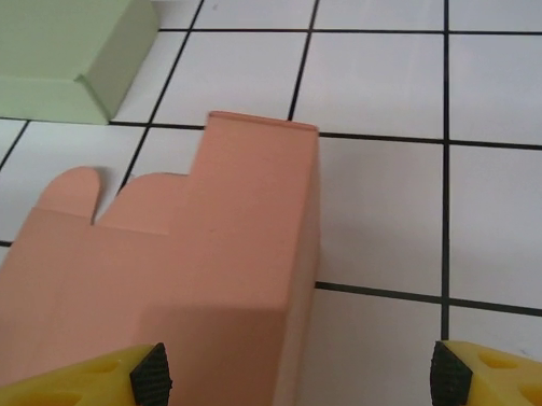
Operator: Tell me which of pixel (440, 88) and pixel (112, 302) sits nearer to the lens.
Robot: pixel (112, 302)
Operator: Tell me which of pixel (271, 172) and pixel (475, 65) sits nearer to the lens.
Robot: pixel (271, 172)
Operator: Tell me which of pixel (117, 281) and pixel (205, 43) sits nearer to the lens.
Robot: pixel (117, 281)
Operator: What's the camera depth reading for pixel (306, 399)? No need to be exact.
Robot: 20 cm
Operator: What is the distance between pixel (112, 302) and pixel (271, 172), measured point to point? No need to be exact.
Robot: 15 cm
